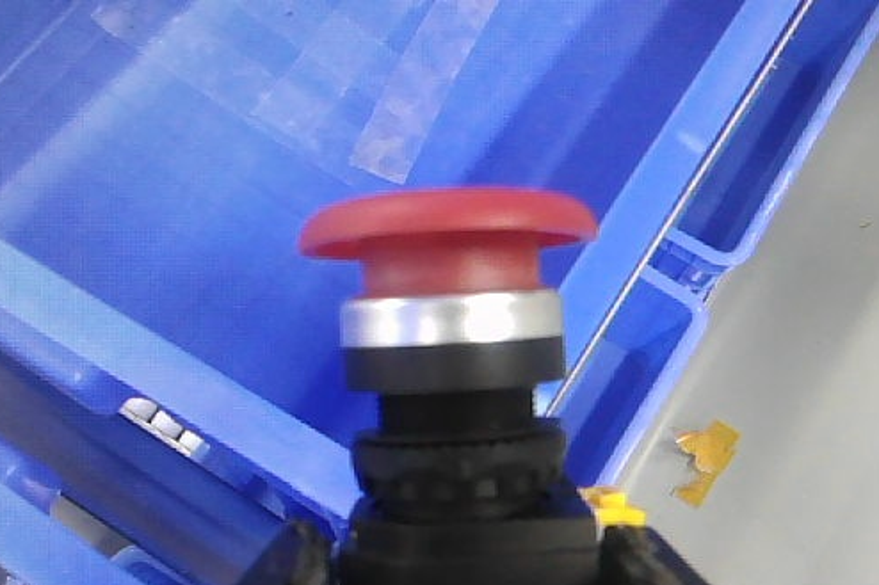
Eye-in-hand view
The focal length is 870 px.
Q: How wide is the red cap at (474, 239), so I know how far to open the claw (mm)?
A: 12 millimetres
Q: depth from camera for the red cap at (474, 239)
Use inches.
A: 4.3 inches
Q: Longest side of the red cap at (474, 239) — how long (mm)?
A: 39 millimetres
